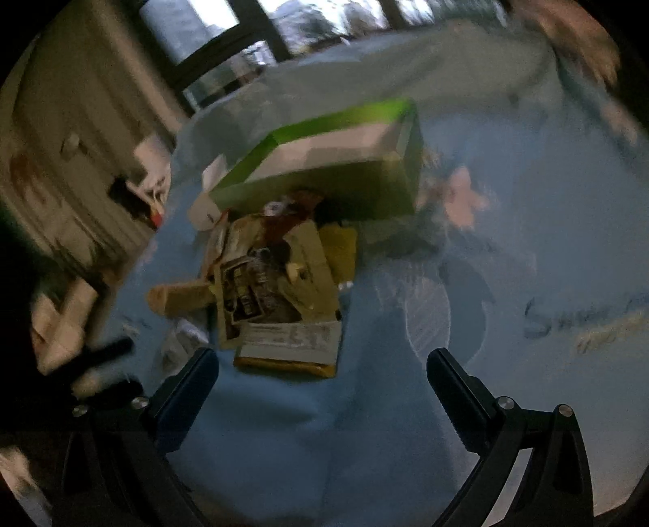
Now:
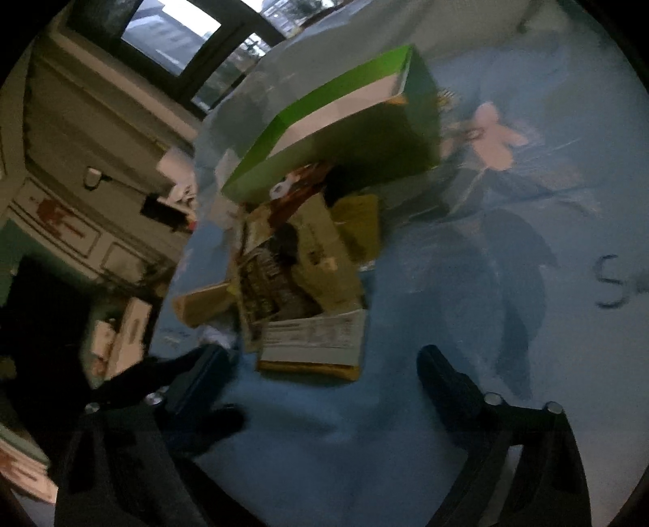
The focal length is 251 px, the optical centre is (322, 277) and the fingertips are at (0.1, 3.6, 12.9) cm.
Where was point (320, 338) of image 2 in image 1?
[301, 341]
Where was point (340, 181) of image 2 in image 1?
[326, 212]
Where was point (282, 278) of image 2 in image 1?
[268, 287]
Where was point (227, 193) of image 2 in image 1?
[214, 197]
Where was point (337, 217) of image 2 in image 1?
[321, 242]
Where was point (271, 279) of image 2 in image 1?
[257, 286]
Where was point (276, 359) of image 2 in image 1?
[257, 356]
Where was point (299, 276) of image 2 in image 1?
[285, 287]
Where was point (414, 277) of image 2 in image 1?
[384, 300]
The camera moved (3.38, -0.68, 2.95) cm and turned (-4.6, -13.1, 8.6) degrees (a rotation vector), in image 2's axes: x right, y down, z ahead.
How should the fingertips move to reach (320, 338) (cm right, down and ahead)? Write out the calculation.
Same point in image 1: (301, 341)
Lens distortion: small
Corrected for the turn = (301, 341) rotated by (4.6, 13.1, -8.6) degrees = (367, 319)
Parallax in x = 367 - 320 = 47 px
Pixels from centre = 367 - 322 = 45 px
Depth = (focal length * move right - pixels from centre * move ahead) / parallax = (251 * 3.38 - 45 * 2.95) / 47 = (848.38 - 132.75) / 47 = 715.63 / 47 = 15.2 cm
Right of the camera = (x - centre x) * depth / focal length = (320 - 322) * 15.2 / 251 = -0.1 cm
Down from the camera = (y - centre y) * depth / focal length = (338 - 277) * 15.2 / 251 = 3.7 cm
From the fingertips = (right, down, depth) - fingertips = (-0.1, 3.7, 15.2) - (0.1, 3.6, 12.9) = (-0.2, 0.1, 2.3) cm
If I closed now, would that point be between the fingertips? no
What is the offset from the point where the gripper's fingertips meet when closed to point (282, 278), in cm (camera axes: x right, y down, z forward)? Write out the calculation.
Same point in image 1: (268, 287)
Lens distortion: small
Corrected for the turn = (268, 287) rotated by (4.6, 13.1, -8.6) degrees = (327, 270)
Parallax in x = 327 - 282 = 45 px
Pixels from centre = 327 - 322 = 5 px
Depth = (focal length * move right - pixels from centre * move ahead) / parallax = (251 * 3.38 - 5 * 2.95) / 45 = (848.38 - 14.75) / 45 = 833.63 / 45 = 18.5 cm
Right of the camera = (x - centre x) * depth / focal length = (282 - 322) * 18.5 / 251 = -2.9 cm
Down from the camera = (y - centre y) * depth / focal length = (278 - 277) * 18.5 / 251 = 0.1 cm
From the fingertips = (right, down, depth) - fingertips = (-2.9, 0.1, 18.5) - (0.1, 3.6, 12.9) = (-3.0, -3.5, 5.6) cm
If I closed now, would that point be between the fingertips? no
